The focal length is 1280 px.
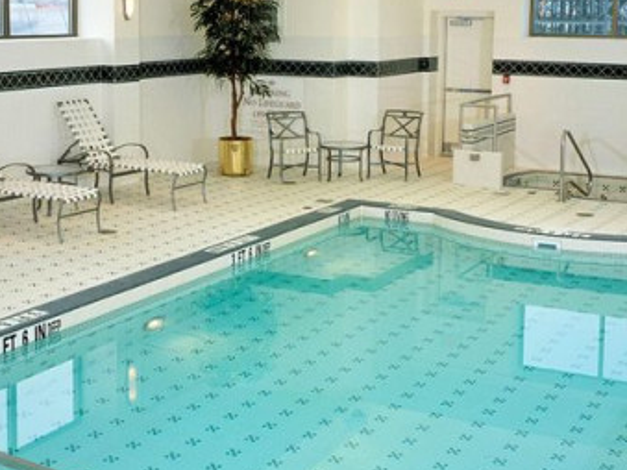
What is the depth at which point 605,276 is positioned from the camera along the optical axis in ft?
37.7

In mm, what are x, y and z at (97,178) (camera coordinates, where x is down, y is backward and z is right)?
(-575, -13152, -2216)

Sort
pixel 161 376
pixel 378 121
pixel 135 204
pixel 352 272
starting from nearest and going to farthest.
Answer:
pixel 161 376
pixel 352 272
pixel 135 204
pixel 378 121

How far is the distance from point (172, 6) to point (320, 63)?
2.02 metres

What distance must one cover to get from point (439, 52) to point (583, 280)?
23.3 feet

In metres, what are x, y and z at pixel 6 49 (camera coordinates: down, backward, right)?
(-1.89, -13.20, -3.14)

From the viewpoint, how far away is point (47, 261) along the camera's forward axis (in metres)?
10.9

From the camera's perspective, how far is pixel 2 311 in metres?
9.20

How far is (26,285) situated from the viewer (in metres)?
10.0

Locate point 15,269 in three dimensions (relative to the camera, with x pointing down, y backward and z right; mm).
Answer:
(285, -10611, -2471)

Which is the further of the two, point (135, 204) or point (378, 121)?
point (378, 121)

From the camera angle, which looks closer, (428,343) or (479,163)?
(428,343)

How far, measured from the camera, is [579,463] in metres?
6.97

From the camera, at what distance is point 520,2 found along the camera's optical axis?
16900 mm

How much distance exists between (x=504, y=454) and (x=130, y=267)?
15.0 feet

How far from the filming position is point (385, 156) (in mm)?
17177

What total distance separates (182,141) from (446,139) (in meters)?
3.99

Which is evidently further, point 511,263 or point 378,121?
point 378,121

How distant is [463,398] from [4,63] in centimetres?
714

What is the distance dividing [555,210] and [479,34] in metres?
4.35

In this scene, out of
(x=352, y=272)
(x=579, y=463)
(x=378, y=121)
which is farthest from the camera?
(x=378, y=121)

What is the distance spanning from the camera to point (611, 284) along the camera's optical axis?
36.7 feet

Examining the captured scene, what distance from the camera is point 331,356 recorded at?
8936 millimetres
